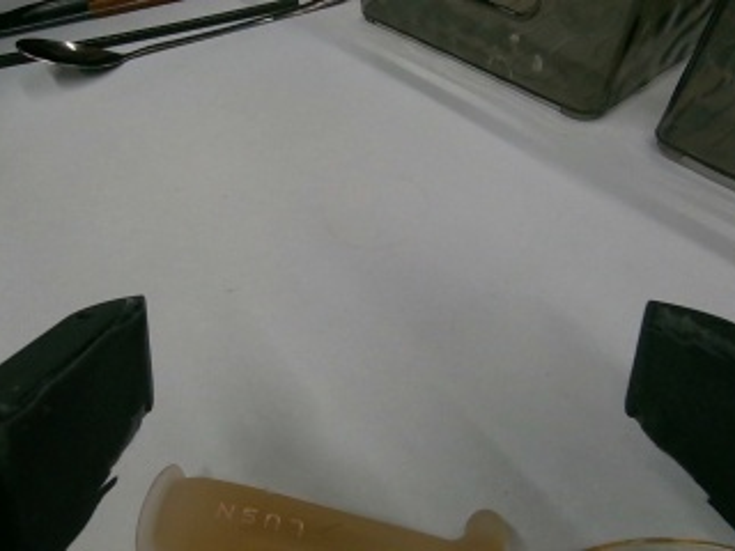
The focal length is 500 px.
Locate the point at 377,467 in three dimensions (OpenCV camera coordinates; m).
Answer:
(0.002, 0.048, 0.124)

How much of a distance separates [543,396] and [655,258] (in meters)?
0.062

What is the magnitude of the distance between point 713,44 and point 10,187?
27.0cm

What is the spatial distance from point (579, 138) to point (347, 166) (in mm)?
90

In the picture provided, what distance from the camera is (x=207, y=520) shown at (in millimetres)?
110

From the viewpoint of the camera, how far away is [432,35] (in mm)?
242

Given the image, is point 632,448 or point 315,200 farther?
point 315,200

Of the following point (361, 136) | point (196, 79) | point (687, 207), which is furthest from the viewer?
point (196, 79)

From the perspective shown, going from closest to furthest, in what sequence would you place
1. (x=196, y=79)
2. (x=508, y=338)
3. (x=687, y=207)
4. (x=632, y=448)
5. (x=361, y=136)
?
(x=632, y=448) → (x=508, y=338) → (x=687, y=207) → (x=361, y=136) → (x=196, y=79)

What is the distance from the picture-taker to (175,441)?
0.131m

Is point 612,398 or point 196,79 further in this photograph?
point 196,79

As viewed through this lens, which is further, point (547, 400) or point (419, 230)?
point (419, 230)

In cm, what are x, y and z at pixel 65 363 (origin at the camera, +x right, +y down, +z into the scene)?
(-3.8, 1.1, 6.0)

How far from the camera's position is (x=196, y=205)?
0.625 ft

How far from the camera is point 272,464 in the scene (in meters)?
0.126

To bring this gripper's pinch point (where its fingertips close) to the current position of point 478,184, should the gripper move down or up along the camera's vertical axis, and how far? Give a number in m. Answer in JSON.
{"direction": "up", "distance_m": 0.040}

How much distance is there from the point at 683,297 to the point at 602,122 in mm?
85

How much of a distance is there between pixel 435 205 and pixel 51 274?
14.0cm

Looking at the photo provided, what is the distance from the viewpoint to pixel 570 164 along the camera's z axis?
189 millimetres

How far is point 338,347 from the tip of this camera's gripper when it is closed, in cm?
3.8

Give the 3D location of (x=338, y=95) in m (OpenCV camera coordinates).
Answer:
(-0.014, -0.083, 0.230)

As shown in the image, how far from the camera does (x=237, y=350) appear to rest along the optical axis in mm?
148

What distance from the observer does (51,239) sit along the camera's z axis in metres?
0.184

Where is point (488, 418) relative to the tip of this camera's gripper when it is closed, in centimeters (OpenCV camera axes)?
(2.9, 3.0, 1.8)

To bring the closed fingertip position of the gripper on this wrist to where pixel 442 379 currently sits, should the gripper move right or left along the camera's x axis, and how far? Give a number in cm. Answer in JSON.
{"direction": "right", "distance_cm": 1.8}

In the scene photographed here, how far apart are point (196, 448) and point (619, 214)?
0.151 metres

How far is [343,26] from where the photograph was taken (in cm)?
27.3
